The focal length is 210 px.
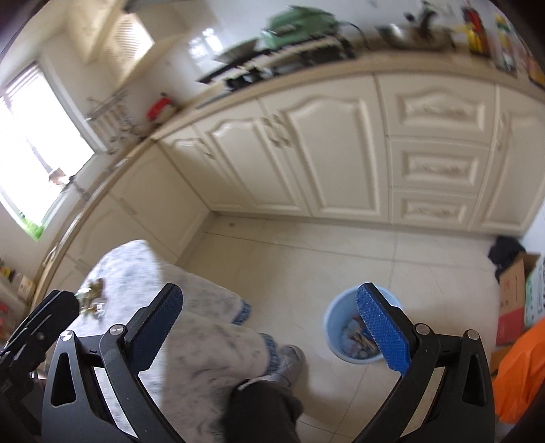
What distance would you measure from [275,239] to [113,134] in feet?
5.025

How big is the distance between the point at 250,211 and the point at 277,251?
13.08 inches

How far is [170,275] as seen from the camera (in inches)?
12.88

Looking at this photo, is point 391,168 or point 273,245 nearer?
point 391,168

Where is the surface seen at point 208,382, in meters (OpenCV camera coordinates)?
(-0.090, 0.244, 0.248)

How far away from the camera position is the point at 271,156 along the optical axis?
870mm

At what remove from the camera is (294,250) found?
1.100m

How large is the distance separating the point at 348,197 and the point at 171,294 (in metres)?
0.886

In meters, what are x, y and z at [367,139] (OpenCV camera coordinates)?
(0.334, -0.282, 0.606)

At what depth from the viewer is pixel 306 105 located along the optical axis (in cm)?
60.5

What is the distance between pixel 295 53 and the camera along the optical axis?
0.600m

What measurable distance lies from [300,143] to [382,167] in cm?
32.0

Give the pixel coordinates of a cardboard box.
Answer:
(518, 293)

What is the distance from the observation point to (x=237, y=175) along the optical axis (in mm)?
1074

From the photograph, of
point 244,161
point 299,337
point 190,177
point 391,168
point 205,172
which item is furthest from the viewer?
point 190,177

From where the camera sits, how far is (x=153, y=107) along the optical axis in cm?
136.7

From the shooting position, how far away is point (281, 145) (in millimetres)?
799

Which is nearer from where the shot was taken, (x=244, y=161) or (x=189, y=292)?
(x=189, y=292)
